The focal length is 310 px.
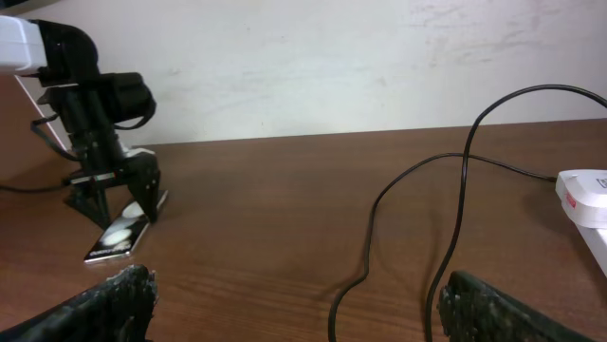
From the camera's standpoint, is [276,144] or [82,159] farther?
[276,144]

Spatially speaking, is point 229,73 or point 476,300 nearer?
point 476,300

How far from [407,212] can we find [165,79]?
0.611m

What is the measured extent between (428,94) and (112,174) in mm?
524

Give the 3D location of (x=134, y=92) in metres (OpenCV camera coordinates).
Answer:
(-0.248, -0.116, 0.455)

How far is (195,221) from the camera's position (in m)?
0.460

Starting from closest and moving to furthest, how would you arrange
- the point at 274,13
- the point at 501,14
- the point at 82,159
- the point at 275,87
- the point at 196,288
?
the point at 196,288 → the point at 82,159 → the point at 501,14 → the point at 274,13 → the point at 275,87

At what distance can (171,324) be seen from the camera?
0.306 m

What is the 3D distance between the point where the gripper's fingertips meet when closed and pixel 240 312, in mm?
241

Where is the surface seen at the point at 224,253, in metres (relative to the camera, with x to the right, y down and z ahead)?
(-0.096, 0.103, 0.384)

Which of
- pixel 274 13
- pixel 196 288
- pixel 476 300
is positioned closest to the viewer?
pixel 476 300

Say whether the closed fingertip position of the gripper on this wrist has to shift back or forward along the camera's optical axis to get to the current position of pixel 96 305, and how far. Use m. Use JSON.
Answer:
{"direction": "back", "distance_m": 0.025}

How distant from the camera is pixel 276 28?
57.3 cm

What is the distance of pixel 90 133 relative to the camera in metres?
0.405

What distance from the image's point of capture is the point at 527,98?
505 mm

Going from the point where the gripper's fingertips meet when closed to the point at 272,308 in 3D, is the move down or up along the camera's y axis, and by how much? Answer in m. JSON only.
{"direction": "down", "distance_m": 0.099}

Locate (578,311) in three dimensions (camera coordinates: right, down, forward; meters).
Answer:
(0.218, 0.110, 0.240)

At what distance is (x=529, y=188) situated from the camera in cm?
37.6

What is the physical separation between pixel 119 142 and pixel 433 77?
0.513 m

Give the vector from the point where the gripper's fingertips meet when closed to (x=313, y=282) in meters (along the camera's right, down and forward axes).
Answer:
(0.013, 0.081, 0.222)

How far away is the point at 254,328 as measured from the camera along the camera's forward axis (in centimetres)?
28.4

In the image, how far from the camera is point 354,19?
52.5 centimetres

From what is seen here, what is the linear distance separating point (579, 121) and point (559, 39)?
5.47 inches

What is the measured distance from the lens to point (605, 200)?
0.858 feet

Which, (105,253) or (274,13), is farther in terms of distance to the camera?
(274,13)

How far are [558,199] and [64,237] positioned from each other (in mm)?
702

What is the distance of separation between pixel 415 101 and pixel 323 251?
0.355m
